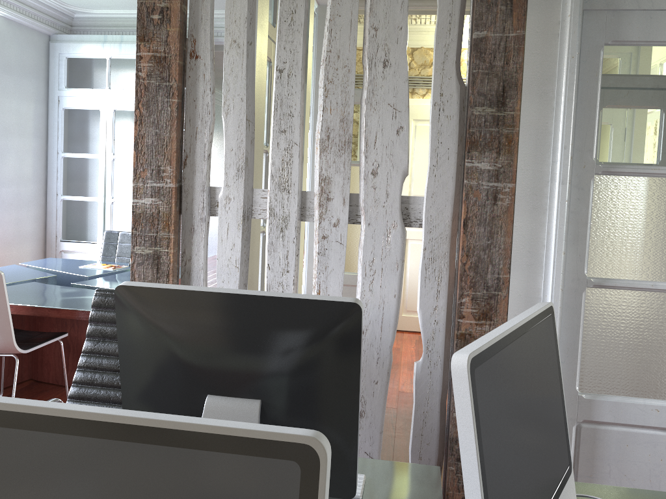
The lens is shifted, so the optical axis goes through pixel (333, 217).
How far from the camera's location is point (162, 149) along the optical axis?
2.25 meters

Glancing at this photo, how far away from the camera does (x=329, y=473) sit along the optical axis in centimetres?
49

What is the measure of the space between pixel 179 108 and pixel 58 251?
428 cm

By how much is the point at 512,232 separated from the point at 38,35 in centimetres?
530

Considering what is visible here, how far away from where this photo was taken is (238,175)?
7.40 feet

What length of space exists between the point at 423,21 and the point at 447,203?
3.75 meters

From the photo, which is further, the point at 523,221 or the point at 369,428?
the point at 369,428

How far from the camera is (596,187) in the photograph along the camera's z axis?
208cm

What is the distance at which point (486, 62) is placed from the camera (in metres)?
2.06

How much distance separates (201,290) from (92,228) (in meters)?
5.59

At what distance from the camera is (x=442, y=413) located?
220 centimetres

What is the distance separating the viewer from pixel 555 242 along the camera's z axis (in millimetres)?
2034

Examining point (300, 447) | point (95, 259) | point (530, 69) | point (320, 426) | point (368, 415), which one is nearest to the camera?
point (300, 447)

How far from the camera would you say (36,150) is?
18.6ft

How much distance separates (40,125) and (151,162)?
4.14 meters

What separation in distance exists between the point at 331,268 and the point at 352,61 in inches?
31.2

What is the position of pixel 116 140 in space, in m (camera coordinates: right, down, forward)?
(-2.28, -0.82, 6.08)

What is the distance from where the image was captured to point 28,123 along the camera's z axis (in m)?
5.53

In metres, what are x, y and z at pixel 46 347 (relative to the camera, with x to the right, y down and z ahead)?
(-1.92, 0.88, 3.86)

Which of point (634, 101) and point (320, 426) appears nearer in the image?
point (320, 426)

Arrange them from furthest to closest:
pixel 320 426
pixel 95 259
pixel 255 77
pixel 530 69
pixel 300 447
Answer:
pixel 95 259 → pixel 255 77 → pixel 530 69 → pixel 320 426 → pixel 300 447

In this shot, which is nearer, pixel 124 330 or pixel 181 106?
pixel 124 330

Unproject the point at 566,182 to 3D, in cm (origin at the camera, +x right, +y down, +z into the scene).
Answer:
(82, -12, 202)
